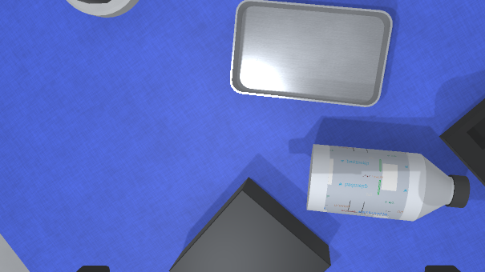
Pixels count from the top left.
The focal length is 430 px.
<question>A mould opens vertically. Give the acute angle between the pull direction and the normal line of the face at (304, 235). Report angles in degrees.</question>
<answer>approx. 90 degrees</answer>
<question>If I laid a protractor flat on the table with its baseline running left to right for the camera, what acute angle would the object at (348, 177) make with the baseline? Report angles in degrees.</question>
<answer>approx. 4 degrees</answer>
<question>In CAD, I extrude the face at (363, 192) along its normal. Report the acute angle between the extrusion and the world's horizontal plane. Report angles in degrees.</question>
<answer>approx. 87 degrees</answer>
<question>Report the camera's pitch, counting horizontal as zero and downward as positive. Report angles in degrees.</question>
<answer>approx. 78 degrees</answer>
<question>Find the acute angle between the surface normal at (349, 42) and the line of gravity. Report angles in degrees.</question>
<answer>approx. 0 degrees</answer>
